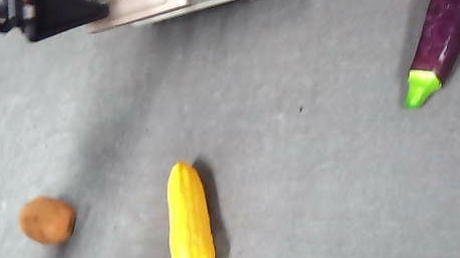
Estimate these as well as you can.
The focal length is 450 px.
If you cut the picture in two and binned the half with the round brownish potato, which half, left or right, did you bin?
Left
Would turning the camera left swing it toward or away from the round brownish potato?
Toward
